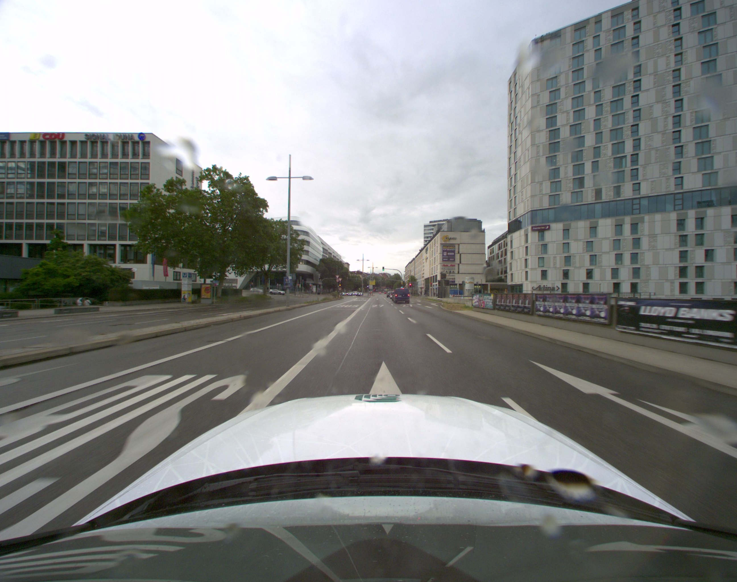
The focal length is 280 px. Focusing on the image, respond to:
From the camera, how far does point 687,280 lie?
50463 mm

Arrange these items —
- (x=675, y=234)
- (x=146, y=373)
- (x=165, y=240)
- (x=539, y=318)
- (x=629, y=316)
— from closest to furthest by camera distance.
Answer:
(x=146, y=373), (x=629, y=316), (x=539, y=318), (x=165, y=240), (x=675, y=234)

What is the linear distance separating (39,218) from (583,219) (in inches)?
3928

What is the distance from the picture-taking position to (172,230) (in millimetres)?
35368

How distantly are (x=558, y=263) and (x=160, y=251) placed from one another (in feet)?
231

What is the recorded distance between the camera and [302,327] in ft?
40.3

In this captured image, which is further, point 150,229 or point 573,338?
point 150,229

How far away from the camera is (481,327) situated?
1158cm

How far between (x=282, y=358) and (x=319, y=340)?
7.99ft

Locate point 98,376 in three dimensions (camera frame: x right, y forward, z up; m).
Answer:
(-5.27, 5.28, -1.65)

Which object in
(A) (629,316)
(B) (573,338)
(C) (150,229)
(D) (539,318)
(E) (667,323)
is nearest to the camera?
(E) (667,323)

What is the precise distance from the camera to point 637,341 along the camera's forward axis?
23.0 feet

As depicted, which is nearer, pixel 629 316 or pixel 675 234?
pixel 629 316

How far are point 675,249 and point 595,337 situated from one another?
66272mm

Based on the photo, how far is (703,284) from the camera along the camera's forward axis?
4976 centimetres

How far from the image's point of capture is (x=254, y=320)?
15521 mm

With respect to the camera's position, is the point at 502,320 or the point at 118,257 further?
the point at 118,257

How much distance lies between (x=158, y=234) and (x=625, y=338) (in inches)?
1633

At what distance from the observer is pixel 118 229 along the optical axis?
4487 cm

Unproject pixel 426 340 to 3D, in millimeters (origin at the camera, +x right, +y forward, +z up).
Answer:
(1671, 8749, -1611)

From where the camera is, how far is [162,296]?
114 ft

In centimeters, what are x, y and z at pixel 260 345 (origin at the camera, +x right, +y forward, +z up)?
(-339, 828, -166)

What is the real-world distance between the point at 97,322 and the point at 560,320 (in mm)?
23429
